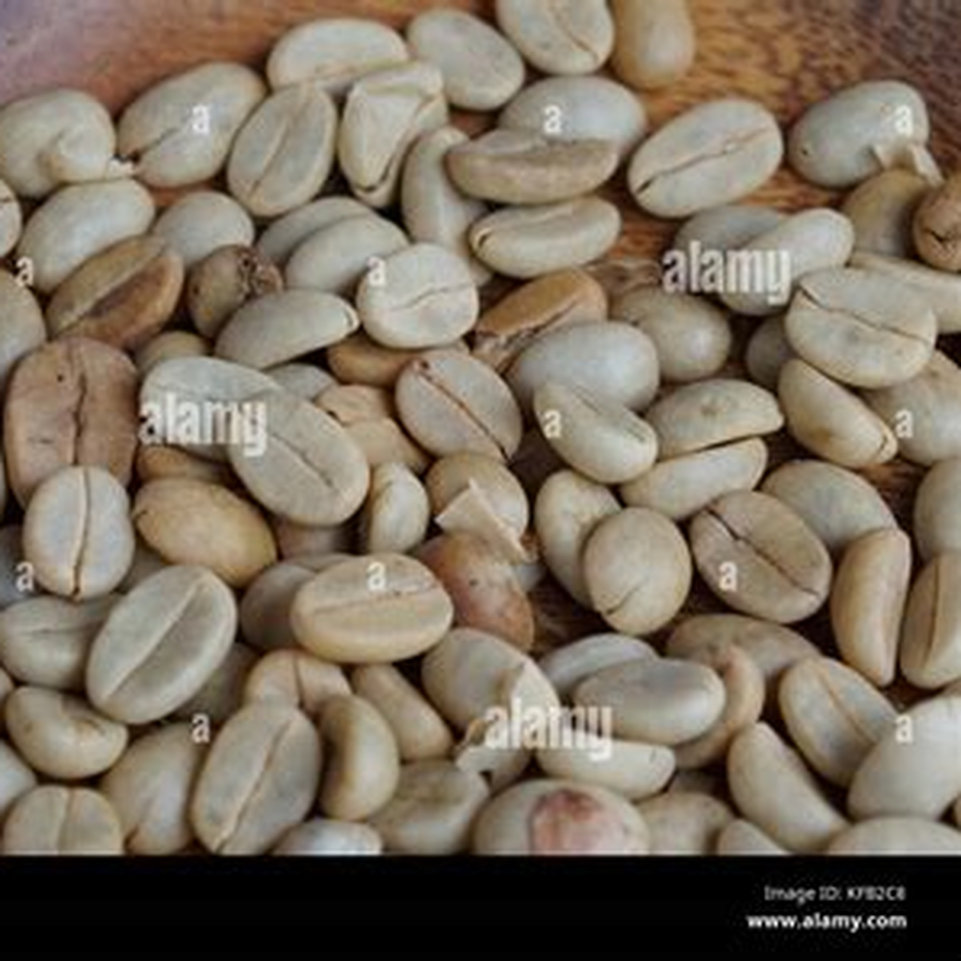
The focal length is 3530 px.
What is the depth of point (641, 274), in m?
0.24
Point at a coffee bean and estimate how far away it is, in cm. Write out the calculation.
Pixel: (162, 644)
Endpoints: (104, 711), (216, 580)
Size in pixels = sqrt((216 - 104)^2 + (711 - 580)^2) = 172 px
True size: about 1.0 cm
Distance = focal length * true size / size in pixels = 3530 * 1.0 / 172 = 20.5 cm
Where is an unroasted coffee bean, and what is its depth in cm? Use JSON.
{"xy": [560, 821], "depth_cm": 19.5}
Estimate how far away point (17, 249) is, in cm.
23.3
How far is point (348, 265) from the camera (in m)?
0.23
